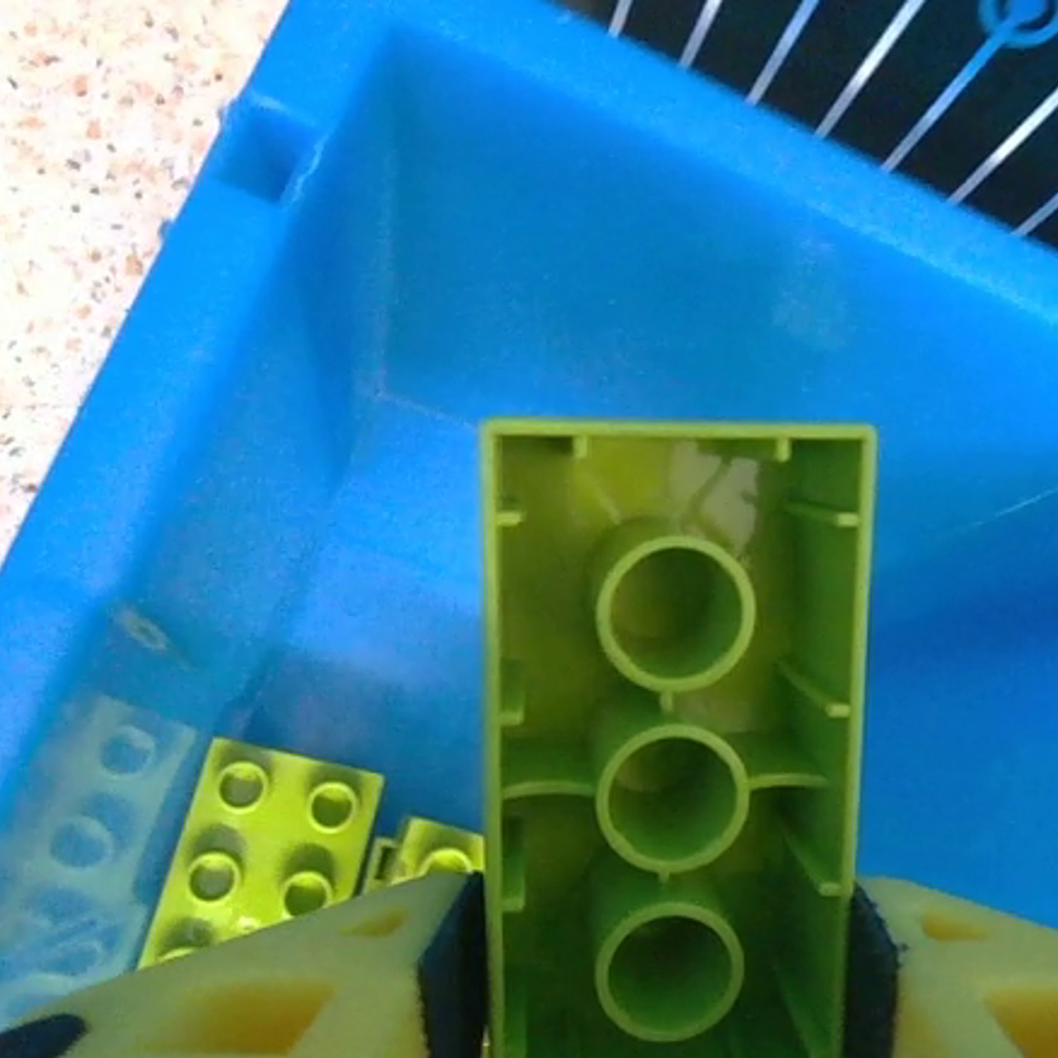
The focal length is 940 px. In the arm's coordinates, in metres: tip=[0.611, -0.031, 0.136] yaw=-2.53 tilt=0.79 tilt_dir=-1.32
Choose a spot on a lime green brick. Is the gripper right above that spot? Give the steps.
Lime green brick: at (677, 725)
Where the gripper would land: (660, 923)
Gap right in the picture ≈ -0.003 m
Gap up in the picture ≈ 0.018 m
Picture right, in the arm's axes = (cos(yaw), sin(yaw)) = (cos(-2.53), sin(-2.53)) = (-0.819, -0.574)
Picture up, in the arm's axes = (-sin(yaw), cos(yaw)) = (0.574, -0.819)
Move = gap right · picture right + gap up · picture up = -0.003 · (-0.819, -0.574) + 0.018 · (0.574, -0.819) = (0.013, -0.013) m
Target = tip + move = (0.611, -0.031) + (0.013, -0.013) = (0.624, -0.044) m
Length of the move = √(0.013² + (-0.013)²) = 0.018 m
Lined up (within 0.02 m)? 0.018 < 0.02, so yes
